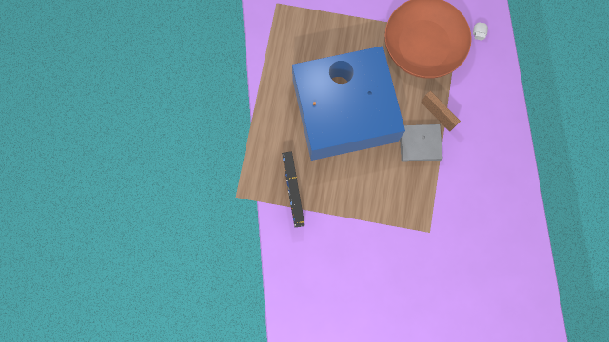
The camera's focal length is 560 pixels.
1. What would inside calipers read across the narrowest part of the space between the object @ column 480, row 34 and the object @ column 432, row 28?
2.3 centimetres.
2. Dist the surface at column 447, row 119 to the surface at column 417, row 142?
6.7 centimetres.
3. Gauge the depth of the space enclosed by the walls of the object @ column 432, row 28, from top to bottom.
3.2 centimetres.
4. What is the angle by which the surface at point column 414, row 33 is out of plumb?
90 degrees.
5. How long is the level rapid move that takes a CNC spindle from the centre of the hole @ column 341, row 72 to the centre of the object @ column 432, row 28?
18.5 centimetres.
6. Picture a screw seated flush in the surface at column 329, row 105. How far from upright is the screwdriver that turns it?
0 degrees.
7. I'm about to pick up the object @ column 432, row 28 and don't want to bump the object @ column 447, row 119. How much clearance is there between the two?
2.6 centimetres.
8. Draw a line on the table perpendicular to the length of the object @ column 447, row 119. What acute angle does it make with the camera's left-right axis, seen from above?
43 degrees.
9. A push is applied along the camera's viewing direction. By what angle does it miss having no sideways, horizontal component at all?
11 degrees.
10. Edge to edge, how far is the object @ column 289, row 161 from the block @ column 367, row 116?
3.1 centimetres.
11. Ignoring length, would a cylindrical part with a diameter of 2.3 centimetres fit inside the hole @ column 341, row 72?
Yes.
